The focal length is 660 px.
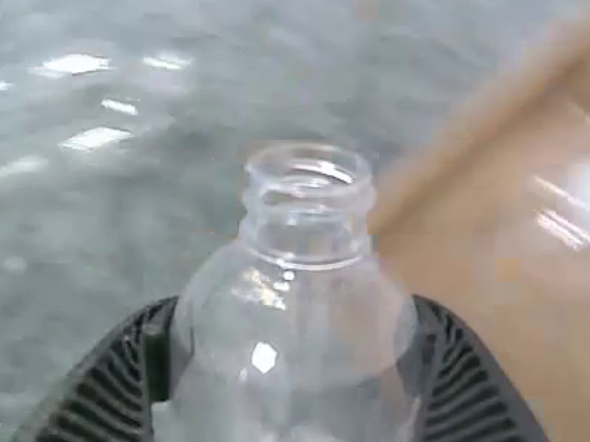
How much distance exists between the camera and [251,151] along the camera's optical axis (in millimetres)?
273

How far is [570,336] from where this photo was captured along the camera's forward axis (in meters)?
0.27

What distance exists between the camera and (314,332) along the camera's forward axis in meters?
0.12

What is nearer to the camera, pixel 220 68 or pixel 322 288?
pixel 322 288

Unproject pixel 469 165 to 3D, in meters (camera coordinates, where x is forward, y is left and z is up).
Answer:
(0.286, -0.076, 0.024)

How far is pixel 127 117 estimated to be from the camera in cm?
27.0

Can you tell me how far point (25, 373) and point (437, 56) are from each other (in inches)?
8.34

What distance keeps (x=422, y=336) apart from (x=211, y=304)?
3.8 centimetres

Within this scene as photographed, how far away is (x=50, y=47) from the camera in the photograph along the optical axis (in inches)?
10.76

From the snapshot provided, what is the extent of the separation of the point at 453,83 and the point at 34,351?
203mm

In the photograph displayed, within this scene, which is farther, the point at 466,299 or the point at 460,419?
the point at 466,299

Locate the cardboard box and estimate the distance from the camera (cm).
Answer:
(545, 301), 27.3 cm

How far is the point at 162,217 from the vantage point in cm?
26.2

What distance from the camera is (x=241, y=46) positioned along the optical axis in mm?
284

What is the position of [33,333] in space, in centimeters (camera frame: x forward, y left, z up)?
(24.6, 9.4, -4.1)

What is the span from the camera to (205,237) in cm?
26.2

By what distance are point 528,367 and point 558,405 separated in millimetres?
18

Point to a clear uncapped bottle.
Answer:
[301, 301]
